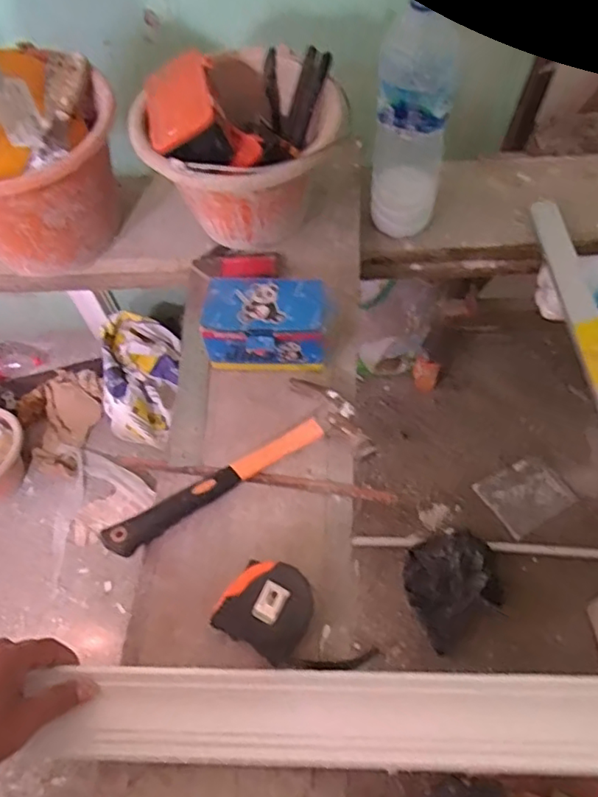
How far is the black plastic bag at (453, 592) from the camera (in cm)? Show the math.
Opposite edges: (409, 549), (458, 642)
Actual span ≈ 23.3 cm
Span in pixels = √((458 − 409)² + (642 − 549)²) = 105 px
Focal length ≈ 590 px
Depth = focal length × actual span / span in pixels = 590 × 23.3 / 105 = 130.9 cm
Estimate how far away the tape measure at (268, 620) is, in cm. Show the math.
Opposite edges: (290, 565), (242, 642)
Actual span ≈ 8.4 cm
Span in pixels = √((290 − 242)² + (642 − 565)²) = 91 px
Depth = focal length × actual span / span in pixels = 590 × 8.4 / 91 = 54.5 cm
